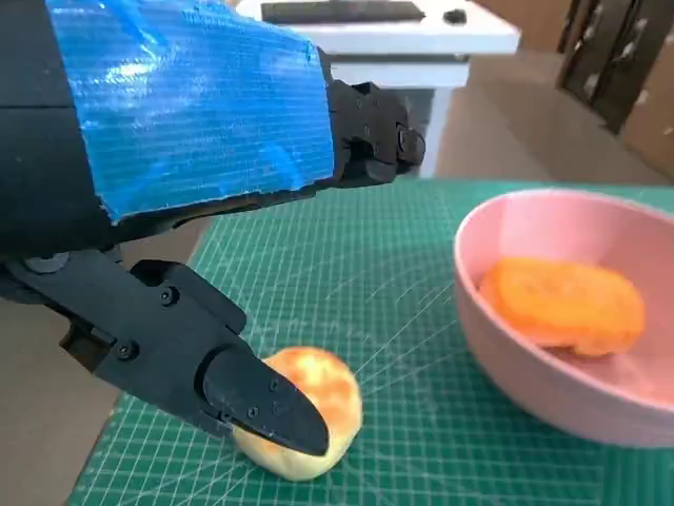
What distance is there between the orange oblong bread at (563, 305) and the surface at (413, 71)? No need to be exact. 77cm
Give the pixel coordinates of a pink bowl. (548, 396)
